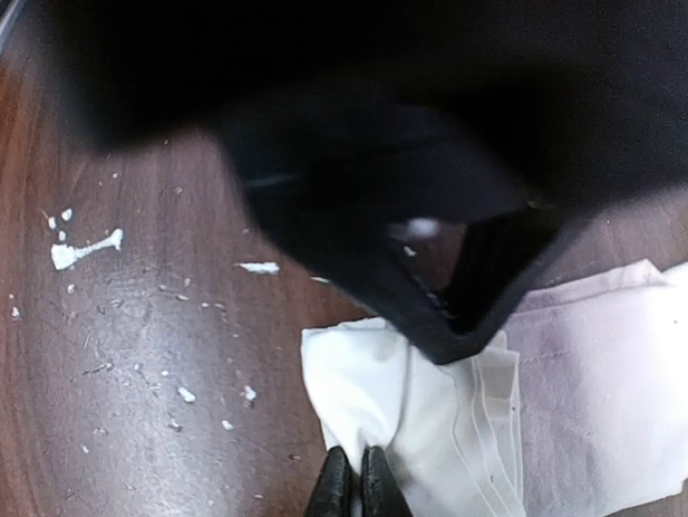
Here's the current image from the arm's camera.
1. Which one is less deep in the scene, pixel (x=543, y=258) or pixel (x=145, y=463)?
Pixel (x=543, y=258)
2. Is pixel (x=607, y=273) or pixel (x=407, y=469) the nearer one?
Pixel (x=407, y=469)
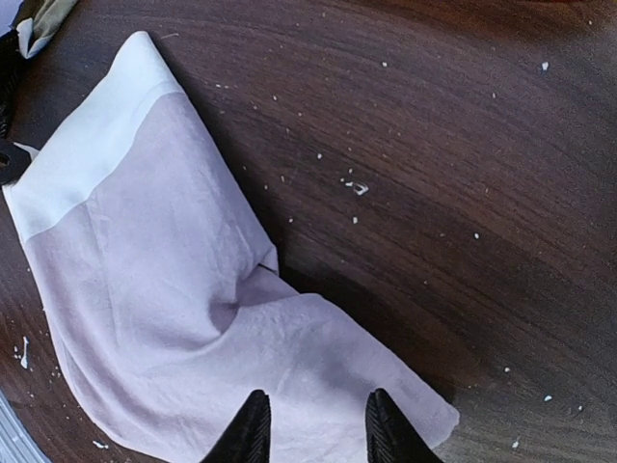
3. Which one is less deep in the scene, pixel (x=420, y=95) or pixel (x=264, y=405)?
Pixel (x=264, y=405)
